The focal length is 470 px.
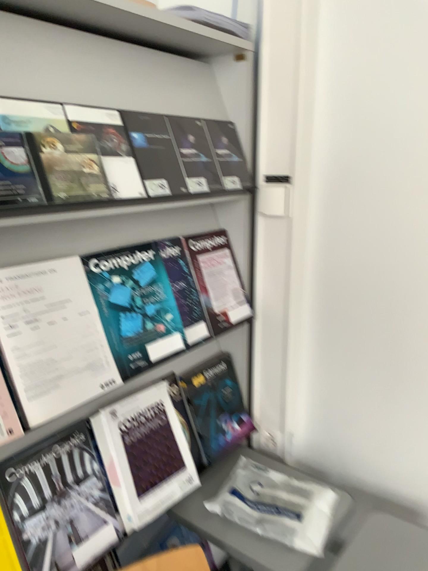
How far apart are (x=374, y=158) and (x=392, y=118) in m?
0.10

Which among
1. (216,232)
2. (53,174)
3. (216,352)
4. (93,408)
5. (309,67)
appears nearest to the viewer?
(53,174)

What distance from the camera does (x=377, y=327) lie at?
1.26m

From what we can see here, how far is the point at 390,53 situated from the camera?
1.11 m

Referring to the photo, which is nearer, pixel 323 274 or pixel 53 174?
pixel 53 174

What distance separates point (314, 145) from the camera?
125cm

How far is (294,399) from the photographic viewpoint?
54.6 inches

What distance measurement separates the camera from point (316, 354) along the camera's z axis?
54.4 inches

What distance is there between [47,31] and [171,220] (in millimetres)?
500

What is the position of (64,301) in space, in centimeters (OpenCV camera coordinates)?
(-29, 4, 91)

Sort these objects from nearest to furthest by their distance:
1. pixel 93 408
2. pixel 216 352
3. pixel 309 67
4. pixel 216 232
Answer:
pixel 93 408, pixel 309 67, pixel 216 232, pixel 216 352

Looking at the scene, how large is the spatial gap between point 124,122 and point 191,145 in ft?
0.60

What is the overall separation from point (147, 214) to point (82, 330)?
0.36 meters

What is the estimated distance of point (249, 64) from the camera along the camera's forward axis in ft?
4.16

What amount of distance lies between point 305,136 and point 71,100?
0.61 metres

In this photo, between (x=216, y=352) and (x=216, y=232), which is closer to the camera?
(x=216, y=232)

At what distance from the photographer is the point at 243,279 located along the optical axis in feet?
4.47

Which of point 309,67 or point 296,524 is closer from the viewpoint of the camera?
point 296,524

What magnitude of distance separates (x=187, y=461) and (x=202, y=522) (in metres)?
0.15

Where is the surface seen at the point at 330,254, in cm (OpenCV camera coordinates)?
(32, -7, 130)

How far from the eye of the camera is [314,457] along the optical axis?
1.45m

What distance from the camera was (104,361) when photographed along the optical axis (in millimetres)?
941

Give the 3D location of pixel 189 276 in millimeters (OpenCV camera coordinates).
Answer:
(-60, -7, 1198)
